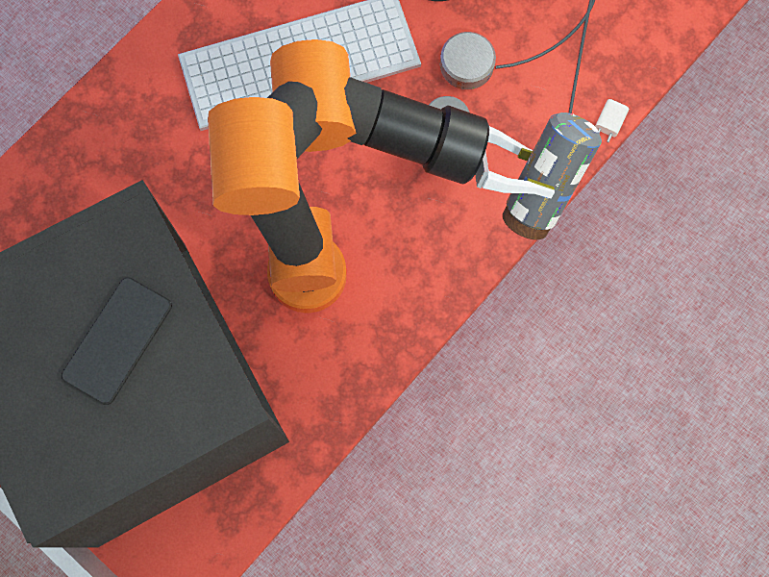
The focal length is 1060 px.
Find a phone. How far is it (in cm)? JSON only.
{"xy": [116, 340], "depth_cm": 126.1}
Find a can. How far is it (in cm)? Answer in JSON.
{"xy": [467, 61], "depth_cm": 163.0}
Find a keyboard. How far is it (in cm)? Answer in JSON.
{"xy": [249, 54], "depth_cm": 165.2}
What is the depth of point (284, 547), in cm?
226.5
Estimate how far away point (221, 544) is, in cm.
149.4
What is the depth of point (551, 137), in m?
1.20
